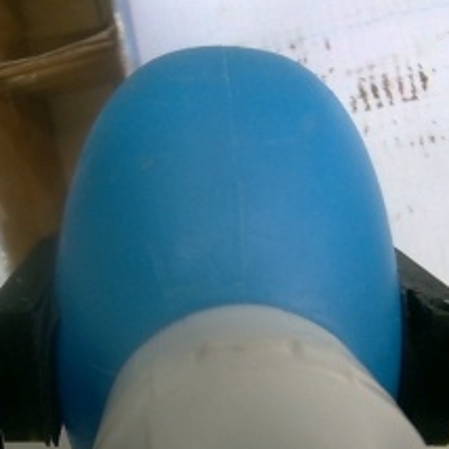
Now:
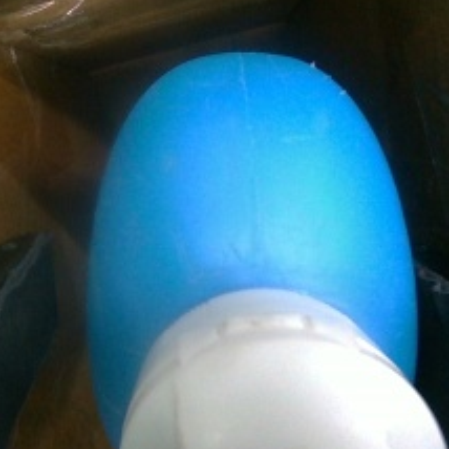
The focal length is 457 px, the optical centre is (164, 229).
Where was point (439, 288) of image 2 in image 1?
on the gripper
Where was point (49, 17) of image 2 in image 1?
[22, 81]
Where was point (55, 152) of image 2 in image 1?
[24, 133]
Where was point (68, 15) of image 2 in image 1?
[29, 80]
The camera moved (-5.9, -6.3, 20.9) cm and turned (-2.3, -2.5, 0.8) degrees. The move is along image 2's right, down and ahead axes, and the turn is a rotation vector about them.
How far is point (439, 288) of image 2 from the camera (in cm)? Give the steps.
Match in image 1: it moves with the camera, so can't triangulate
Depth ≈ 6.9 cm
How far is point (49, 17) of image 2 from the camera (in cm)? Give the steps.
Match in image 1: (22, 81)
Lens distortion: small
Without the rotation = (22, 81) rotated by (2.3, 2.5, -0.8) degrees = (40, 64)
Disparity in y = 64 − 17 = 47 px
Pixels from centre = 64 − 229 = -165 px
Depth = (focal length × move down − pixels from centre × move ahead) ÷ disparity = (457 × (-6.3) − (-165) × 20.9) ÷ 47 = (-2879.1 − (-3448.5)) ÷ 47 = 569.4 ÷ 47 = 12.1 cm
